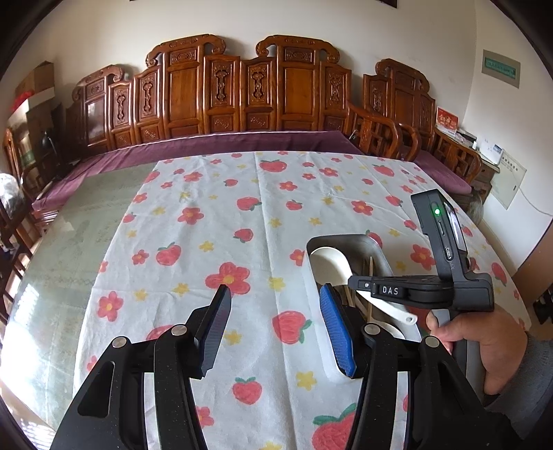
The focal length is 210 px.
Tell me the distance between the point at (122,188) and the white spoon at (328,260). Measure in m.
0.596m

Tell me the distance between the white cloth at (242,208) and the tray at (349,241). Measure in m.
0.230m

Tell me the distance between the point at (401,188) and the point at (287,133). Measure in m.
0.793m

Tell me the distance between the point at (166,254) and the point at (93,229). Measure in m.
0.256m

